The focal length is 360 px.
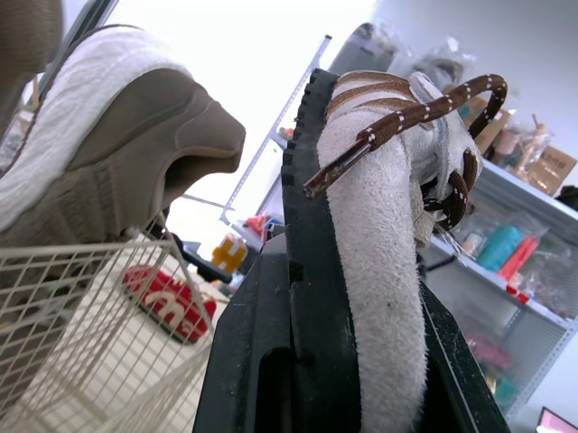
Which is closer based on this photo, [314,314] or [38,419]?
[314,314]

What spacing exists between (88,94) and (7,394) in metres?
0.205

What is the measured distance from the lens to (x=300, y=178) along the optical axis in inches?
3.04

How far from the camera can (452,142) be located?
91 mm

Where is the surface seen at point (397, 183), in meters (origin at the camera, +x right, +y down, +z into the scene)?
(0.020, -0.006, 0.066)

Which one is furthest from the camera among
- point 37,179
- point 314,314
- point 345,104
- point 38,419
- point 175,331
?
point 175,331

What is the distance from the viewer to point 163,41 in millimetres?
229

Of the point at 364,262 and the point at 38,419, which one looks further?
the point at 38,419

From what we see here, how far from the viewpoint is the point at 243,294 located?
7.0cm

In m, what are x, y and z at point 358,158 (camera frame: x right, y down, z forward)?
(0.012, -0.010, 0.066)

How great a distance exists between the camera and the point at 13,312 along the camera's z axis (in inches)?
7.53

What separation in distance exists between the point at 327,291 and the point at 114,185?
0.177 metres

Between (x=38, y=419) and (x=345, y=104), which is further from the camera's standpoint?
(x=38, y=419)

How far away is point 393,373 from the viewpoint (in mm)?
55

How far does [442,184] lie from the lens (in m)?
0.096

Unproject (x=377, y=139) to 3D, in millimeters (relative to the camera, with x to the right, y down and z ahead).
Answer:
(16, -14, 67)

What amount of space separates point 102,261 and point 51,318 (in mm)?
48

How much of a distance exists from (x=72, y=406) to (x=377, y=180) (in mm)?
367

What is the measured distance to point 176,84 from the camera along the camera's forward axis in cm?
21.5

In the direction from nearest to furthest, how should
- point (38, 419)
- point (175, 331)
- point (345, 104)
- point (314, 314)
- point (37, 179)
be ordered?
point (314, 314) → point (345, 104) → point (37, 179) → point (38, 419) → point (175, 331)

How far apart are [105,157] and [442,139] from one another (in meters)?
0.180

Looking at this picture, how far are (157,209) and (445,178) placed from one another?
17.0 centimetres

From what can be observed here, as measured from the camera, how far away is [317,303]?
61mm
